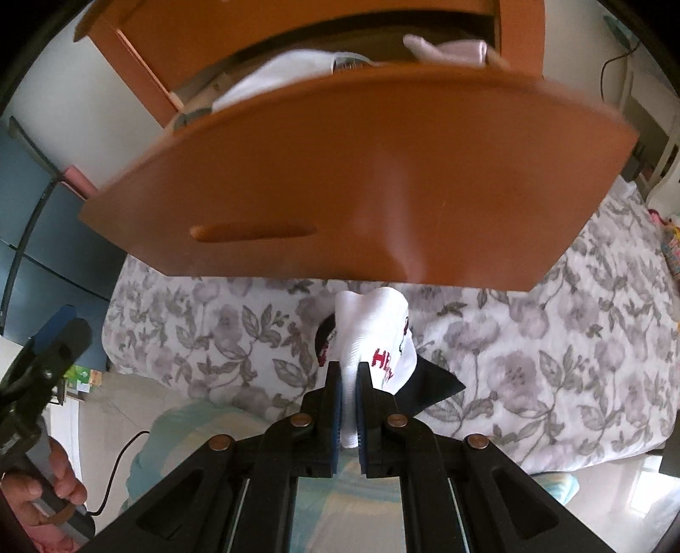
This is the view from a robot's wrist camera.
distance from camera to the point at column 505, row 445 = 9 inches
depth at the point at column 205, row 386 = 13 inches
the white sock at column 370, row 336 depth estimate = 6 inches
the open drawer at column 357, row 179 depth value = 4 inches
